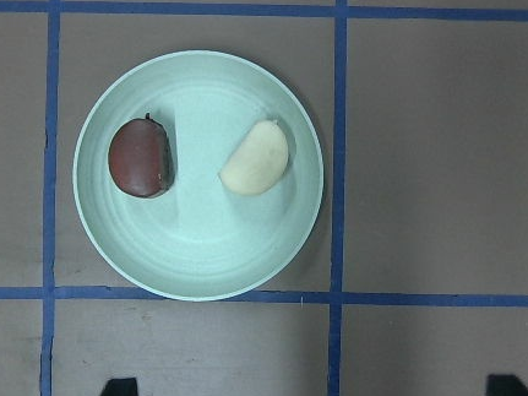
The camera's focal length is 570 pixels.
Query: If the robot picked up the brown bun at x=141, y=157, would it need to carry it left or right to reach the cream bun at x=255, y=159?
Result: Right.
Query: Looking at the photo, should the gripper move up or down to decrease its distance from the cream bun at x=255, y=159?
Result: Up.
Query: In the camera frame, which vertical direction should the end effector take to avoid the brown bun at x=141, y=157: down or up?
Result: Down.
